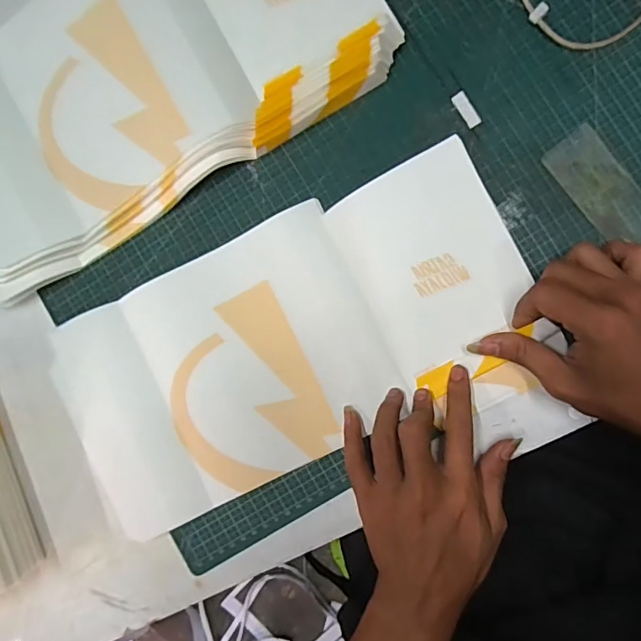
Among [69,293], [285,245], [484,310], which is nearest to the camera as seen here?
[484,310]

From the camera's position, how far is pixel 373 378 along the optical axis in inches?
14.30

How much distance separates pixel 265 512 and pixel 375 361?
0.465 feet

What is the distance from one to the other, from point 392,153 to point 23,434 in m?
0.367

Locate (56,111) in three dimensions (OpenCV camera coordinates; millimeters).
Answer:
(-194, -157, 412)

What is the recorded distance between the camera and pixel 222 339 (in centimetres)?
38.6

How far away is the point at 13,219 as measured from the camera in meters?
0.410

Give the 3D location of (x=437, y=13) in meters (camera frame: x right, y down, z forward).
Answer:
(0.091, -0.229, 0.373)

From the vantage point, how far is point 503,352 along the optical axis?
32.5 centimetres

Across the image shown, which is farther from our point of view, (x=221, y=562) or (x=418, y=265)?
(x=221, y=562)

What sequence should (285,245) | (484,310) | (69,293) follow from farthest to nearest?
(69,293)
(285,245)
(484,310)

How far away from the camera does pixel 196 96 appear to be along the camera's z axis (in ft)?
1.241

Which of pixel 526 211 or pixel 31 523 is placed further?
pixel 31 523

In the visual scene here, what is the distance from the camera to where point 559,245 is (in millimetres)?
338

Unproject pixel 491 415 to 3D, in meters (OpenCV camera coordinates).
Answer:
(0.126, 0.069, 0.346)

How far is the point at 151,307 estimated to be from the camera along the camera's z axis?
40.0 cm

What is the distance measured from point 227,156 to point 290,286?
0.345 feet

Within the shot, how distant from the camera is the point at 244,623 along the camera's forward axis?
1.070 m

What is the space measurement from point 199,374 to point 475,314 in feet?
0.685

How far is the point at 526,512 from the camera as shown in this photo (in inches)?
15.76

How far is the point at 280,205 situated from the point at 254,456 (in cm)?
19.0

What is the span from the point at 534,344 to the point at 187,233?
10.71 inches

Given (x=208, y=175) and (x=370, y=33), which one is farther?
(x=208, y=175)
